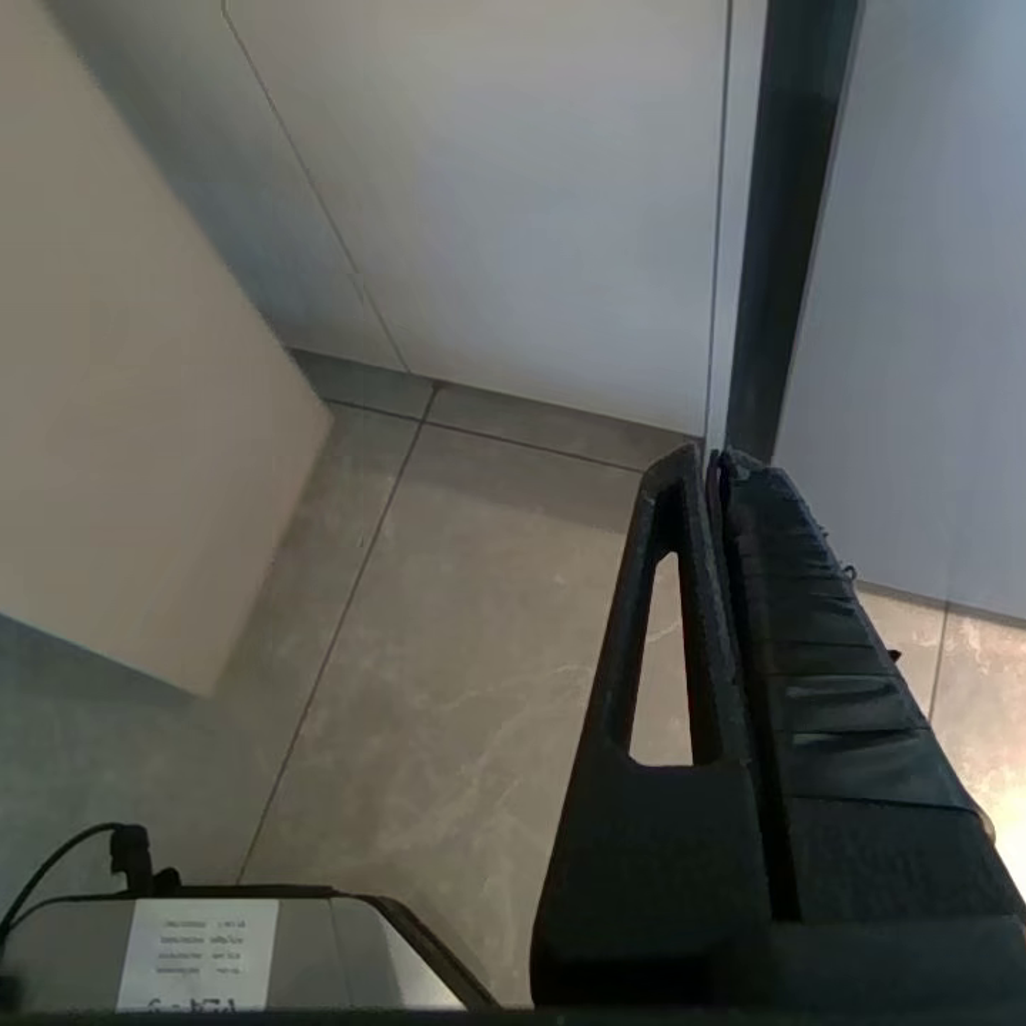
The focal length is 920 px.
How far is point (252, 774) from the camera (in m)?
0.886
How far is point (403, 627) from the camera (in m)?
0.923
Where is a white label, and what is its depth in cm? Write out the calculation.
Position in the image: (203, 938)
Opposite edges: (126, 955), (271, 955)
Size in the image = 271 − 126 = 145 px
Physical size ≈ 9.5 cm
Depth = focal length × physical size ÷ size in the image = 920 × 9.5 ÷ 145 = 60.3 cm
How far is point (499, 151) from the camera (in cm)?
60.9
